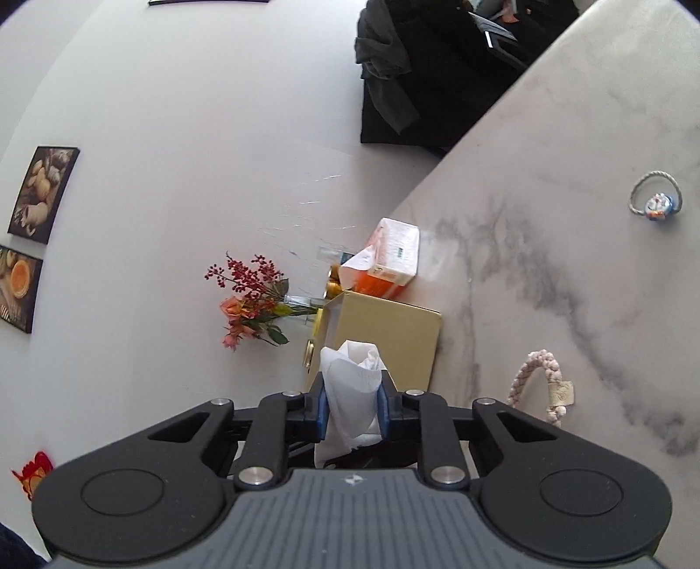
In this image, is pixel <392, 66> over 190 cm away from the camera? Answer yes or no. No
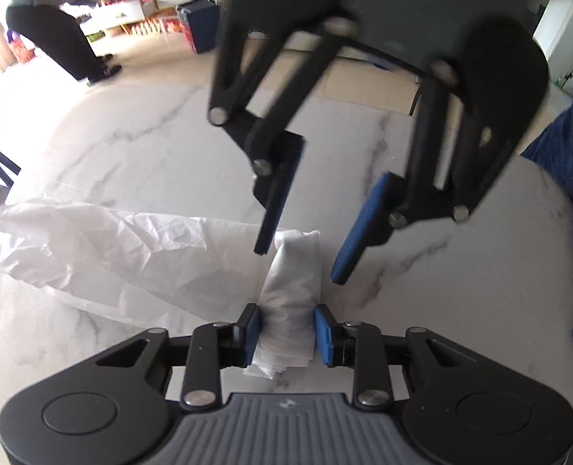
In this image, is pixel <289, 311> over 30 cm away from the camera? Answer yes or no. No
